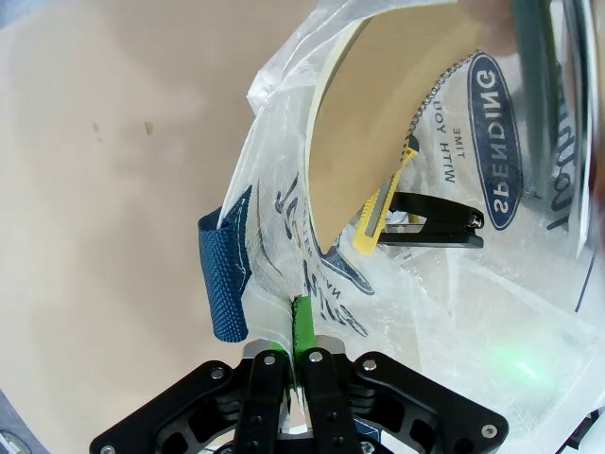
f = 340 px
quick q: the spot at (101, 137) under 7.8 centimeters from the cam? no
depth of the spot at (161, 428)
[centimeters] 7.8
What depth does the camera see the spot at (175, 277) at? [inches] 8.5
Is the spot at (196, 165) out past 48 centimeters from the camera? no
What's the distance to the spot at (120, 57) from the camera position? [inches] 6.6
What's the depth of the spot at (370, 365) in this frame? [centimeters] 10.5
